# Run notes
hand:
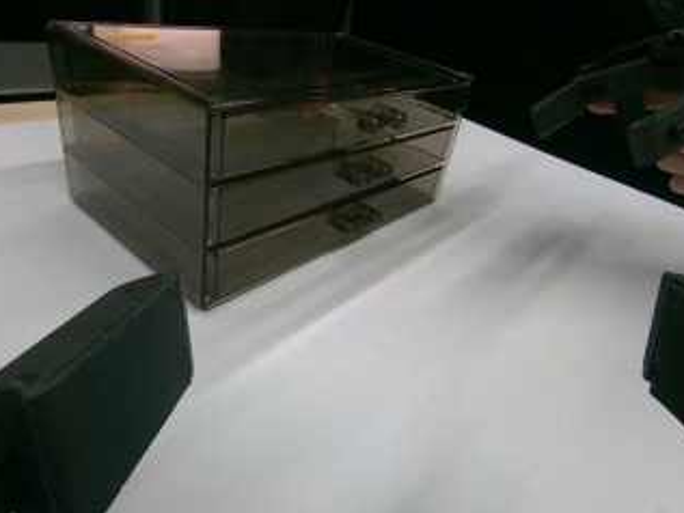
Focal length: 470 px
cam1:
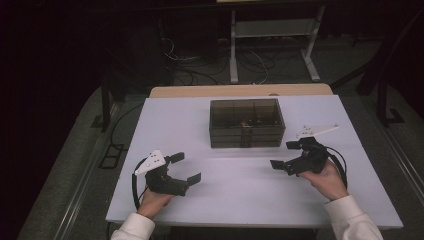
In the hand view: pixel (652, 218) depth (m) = 0.466
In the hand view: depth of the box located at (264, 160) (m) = 0.222
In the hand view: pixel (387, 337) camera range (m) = 0.249
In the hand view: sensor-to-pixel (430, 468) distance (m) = 0.189
